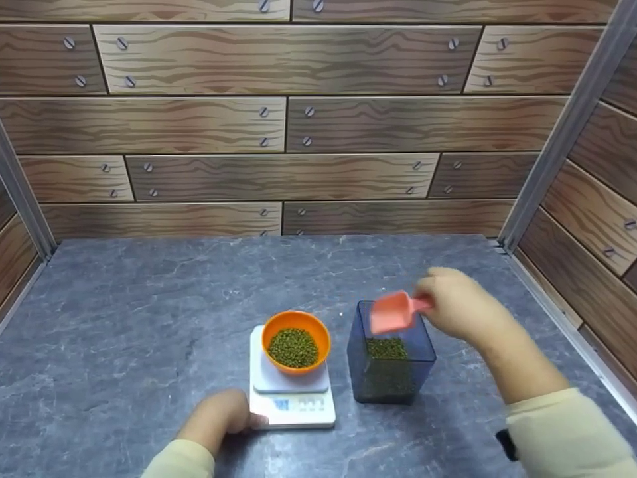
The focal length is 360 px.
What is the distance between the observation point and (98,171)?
74.8 cm

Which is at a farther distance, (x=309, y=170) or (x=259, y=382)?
(x=309, y=170)

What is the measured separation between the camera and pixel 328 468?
53.6cm

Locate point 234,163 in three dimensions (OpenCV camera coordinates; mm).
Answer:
(-188, -169, 788)

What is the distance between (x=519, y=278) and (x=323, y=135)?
56.7 centimetres

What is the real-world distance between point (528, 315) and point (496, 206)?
0.296 meters

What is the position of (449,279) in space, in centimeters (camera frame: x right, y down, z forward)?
(15.7, 4.8, 46.8)

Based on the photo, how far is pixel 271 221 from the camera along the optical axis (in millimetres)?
909

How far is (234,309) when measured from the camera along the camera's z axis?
0.737 meters

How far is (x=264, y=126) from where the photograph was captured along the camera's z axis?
2.448 feet

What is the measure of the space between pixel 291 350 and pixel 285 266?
0.905 ft

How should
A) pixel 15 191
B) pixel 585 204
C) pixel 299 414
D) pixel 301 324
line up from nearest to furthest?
1. pixel 299 414
2. pixel 301 324
3. pixel 15 191
4. pixel 585 204

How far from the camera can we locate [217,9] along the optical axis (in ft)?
1.982

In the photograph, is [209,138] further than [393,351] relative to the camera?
Yes

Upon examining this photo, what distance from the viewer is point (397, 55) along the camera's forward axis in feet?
2.309

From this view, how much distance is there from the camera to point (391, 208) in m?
0.937

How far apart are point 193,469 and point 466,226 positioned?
87.3 cm

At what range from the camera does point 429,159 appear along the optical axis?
0.862 metres

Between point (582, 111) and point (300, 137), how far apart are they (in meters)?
0.575

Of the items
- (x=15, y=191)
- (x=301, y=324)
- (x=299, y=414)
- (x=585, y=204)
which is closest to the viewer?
(x=299, y=414)

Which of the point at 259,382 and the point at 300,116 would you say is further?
the point at 300,116

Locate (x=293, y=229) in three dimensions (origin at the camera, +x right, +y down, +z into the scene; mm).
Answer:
(-66, -25, 929)

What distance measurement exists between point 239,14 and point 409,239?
0.650 m
